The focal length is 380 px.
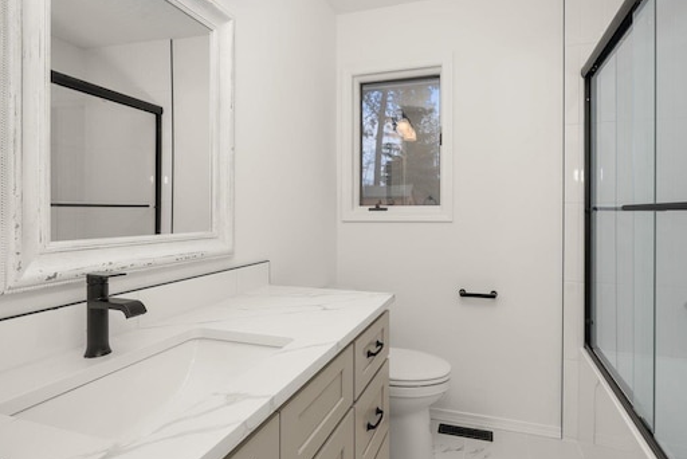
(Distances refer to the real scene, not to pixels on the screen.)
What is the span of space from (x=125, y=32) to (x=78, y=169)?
397 millimetres

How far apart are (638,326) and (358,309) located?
107 cm

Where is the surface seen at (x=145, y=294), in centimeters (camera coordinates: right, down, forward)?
(-53, 17, 110)

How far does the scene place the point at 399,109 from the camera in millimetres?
2347

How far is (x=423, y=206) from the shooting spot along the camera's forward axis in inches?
89.1

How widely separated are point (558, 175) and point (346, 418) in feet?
5.41

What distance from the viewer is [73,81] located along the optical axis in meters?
0.94

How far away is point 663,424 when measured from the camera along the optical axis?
1.11 meters

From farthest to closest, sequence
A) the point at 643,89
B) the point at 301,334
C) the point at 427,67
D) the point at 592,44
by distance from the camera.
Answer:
the point at 427,67
the point at 592,44
the point at 643,89
the point at 301,334

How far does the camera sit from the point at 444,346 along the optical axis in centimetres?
219

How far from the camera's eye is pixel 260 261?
161 centimetres

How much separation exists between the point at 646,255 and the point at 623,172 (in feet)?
1.29

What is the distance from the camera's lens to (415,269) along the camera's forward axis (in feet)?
7.34

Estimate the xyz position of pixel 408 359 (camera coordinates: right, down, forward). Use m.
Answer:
(0.33, 0.64, 1.90)

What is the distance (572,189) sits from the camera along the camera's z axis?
190cm

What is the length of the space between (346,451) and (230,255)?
766 millimetres

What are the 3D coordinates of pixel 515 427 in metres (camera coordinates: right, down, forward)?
(0.94, 1.07, 2.05)

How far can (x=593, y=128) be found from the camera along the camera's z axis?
1.80m

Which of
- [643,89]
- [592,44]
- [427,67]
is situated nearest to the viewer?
[643,89]

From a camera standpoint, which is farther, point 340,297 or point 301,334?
point 340,297

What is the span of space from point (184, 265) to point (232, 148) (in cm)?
45

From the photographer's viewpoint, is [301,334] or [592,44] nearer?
[301,334]

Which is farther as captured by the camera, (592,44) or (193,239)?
(592,44)
